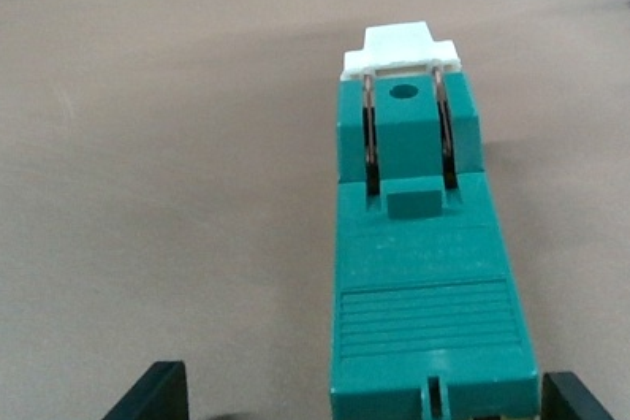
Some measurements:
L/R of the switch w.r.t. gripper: Right
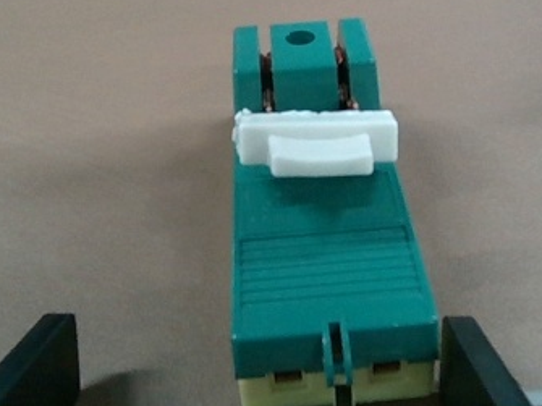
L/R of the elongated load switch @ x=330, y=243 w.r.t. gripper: Right
